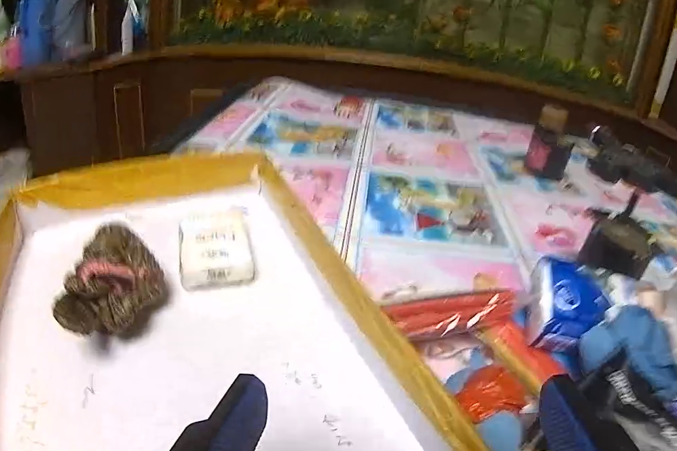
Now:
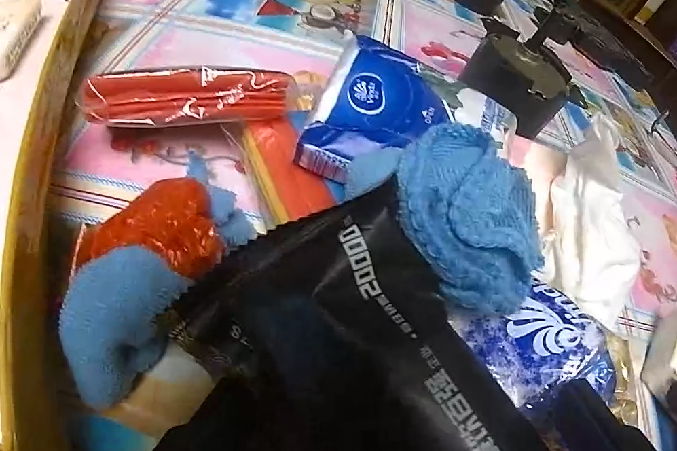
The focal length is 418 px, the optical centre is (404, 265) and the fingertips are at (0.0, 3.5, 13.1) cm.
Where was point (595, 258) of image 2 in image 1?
out of view
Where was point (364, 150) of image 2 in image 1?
[578, 330]
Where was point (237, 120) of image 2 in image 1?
[484, 324]
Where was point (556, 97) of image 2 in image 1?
[648, 255]
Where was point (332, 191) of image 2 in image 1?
[556, 358]
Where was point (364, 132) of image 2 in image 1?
[573, 319]
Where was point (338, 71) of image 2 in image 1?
[541, 283]
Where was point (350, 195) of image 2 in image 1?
[594, 359]
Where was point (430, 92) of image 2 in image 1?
[595, 287]
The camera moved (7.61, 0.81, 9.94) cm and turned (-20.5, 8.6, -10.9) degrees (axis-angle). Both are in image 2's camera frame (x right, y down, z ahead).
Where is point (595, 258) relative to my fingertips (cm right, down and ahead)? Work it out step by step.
Same point in image 1: out of view, so can't triangulate
Depth ≈ 16.3 cm
Right of the camera ≈ 8.0 cm
Down from the camera ≈ -0.3 cm
Offset = (right, down, depth) - fingertips = (8.0, -0.3, 16.3) - (0.0, 3.5, 13.1) = (8.0, -3.8, 3.2) cm
Between the fingers? no
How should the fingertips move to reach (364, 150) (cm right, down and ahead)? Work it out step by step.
Same point in image 1: (578, 330)
Lens distortion: too large to triangulate
Depth ≈ 13.6 cm
Right of the camera ≈ -1.3 cm
Down from the camera ≈ -3.9 cm
Offset = (right, down, depth) - fingertips = (-1.3, -3.9, 13.6) - (0.0, 3.5, 13.1) = (-1.3, -7.4, 0.5) cm
Between the fingers? no
